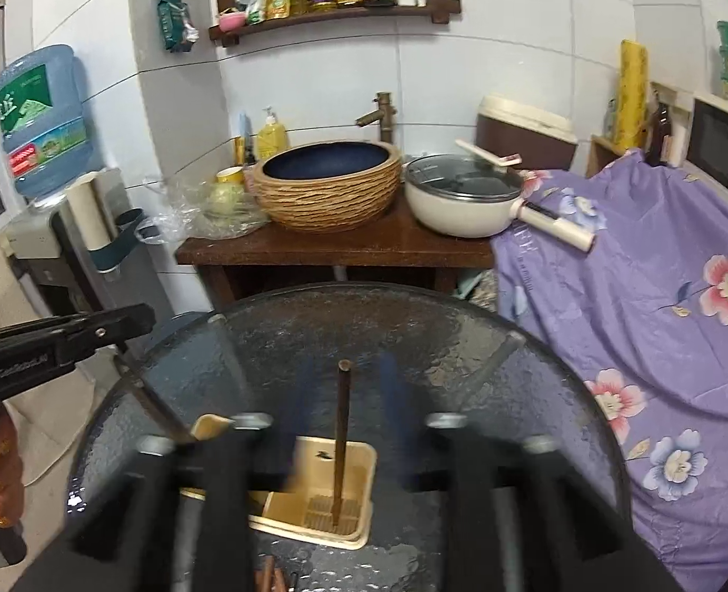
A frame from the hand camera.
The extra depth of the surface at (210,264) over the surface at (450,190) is 13.5cm.
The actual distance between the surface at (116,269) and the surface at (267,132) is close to 62.0cm.
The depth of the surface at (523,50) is 70.4cm.
